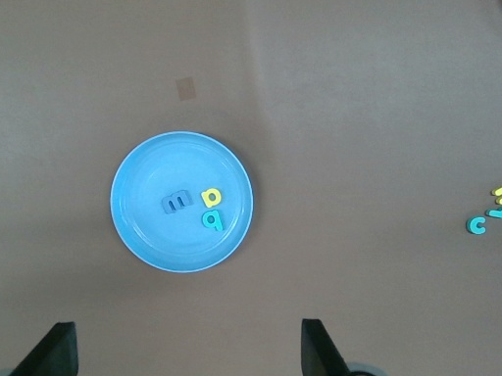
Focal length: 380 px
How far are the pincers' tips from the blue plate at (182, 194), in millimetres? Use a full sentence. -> The blue plate at (182, 194) lies roughly 381 millimetres from the fingertips.
